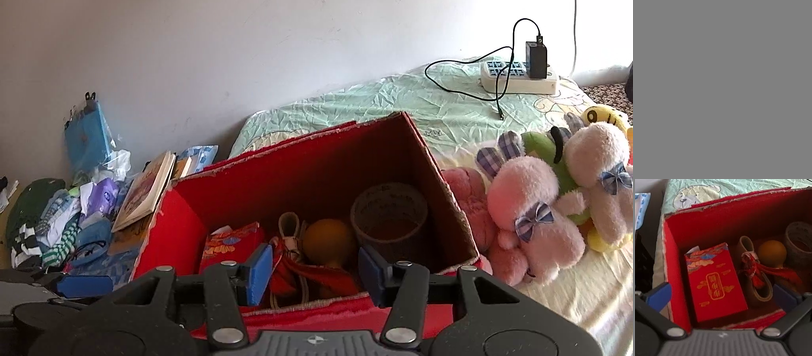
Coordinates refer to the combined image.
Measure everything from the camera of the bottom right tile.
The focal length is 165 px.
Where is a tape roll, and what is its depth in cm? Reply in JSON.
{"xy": [803, 241], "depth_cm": 35.3}
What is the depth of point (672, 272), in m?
0.224
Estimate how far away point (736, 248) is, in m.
0.333
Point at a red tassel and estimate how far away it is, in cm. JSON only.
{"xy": [754, 272], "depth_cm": 26.3}
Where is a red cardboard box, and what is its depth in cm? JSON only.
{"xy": [697, 221], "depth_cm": 28.0}
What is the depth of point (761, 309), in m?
0.262
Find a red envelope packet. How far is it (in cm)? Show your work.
Location: (717, 280)
Edge pixels: (690, 288), (737, 276)
Apparent size = √((737 - 690)² + (288 - 276)²) = 49 px
Physical size ≈ 8.0 cm
Distance = focal length · physical size / apparent size = 165 · 8.0 / 49 = 26.9 cm
